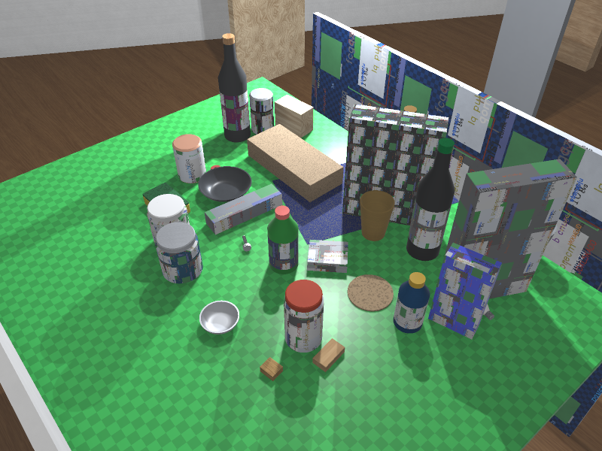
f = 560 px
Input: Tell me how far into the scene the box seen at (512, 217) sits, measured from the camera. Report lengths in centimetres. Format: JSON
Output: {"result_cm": 101.5}
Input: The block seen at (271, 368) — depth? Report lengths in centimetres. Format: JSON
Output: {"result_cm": 104.7}
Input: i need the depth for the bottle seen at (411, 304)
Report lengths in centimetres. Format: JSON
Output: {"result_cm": 105.8}
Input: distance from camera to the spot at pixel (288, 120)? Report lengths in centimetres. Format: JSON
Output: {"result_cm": 160.4}
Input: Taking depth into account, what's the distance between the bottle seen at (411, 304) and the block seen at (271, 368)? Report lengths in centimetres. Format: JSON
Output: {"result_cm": 29.3}
